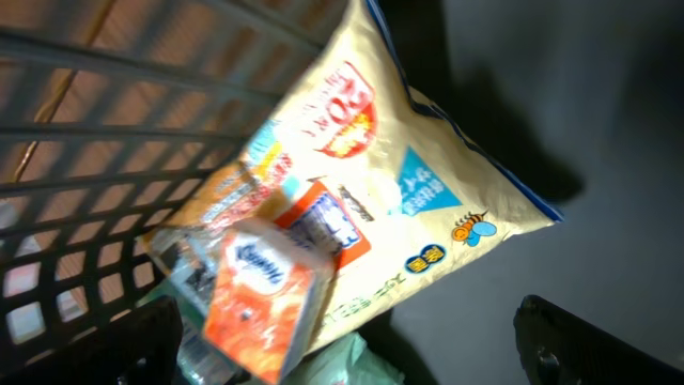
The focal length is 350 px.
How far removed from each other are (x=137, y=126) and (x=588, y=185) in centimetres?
19.6

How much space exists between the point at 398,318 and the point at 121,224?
0.18 metres

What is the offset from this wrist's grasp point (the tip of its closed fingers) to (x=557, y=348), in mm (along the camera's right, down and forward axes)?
(45, -1, -24)

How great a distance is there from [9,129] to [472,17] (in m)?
0.18

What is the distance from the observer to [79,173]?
14.6 centimetres

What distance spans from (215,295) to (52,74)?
0.12 meters

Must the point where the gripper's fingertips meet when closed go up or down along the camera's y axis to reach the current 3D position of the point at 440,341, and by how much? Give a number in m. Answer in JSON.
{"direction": "down", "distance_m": 0.050}

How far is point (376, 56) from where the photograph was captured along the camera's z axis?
14.0cm

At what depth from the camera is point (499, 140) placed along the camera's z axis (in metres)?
0.17

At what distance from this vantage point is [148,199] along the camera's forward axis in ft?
0.66

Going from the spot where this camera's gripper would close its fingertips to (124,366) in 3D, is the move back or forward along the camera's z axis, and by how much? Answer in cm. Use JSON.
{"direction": "back", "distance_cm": 1.8}

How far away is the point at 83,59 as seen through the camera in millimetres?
102

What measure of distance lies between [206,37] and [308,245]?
101 millimetres

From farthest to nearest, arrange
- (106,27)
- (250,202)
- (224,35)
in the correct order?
(250,202)
(224,35)
(106,27)

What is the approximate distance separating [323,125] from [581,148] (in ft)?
0.38

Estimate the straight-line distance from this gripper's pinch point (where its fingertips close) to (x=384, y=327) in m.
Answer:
0.13

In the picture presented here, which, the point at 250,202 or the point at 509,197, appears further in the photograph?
the point at 250,202

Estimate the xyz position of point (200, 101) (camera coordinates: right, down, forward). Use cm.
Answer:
(-6.2, -4.0, 14.9)

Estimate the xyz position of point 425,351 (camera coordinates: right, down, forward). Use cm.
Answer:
(4.7, 9.1, 19.9)

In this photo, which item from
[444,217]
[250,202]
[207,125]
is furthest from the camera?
[250,202]

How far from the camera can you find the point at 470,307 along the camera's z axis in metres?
0.18

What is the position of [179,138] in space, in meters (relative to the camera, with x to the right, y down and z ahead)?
(-0.078, -0.026, 0.164)

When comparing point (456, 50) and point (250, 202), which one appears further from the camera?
point (250, 202)

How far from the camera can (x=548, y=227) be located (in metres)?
0.16

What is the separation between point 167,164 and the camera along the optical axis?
178mm

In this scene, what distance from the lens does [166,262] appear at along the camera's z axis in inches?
8.49

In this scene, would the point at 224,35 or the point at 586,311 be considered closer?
the point at 224,35
